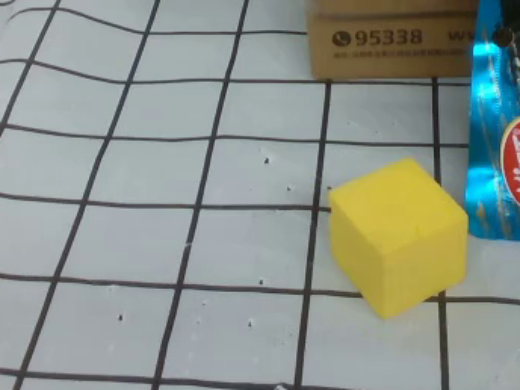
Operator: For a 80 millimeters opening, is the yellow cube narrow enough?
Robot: Yes.
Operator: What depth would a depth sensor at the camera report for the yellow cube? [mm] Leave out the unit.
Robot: 323
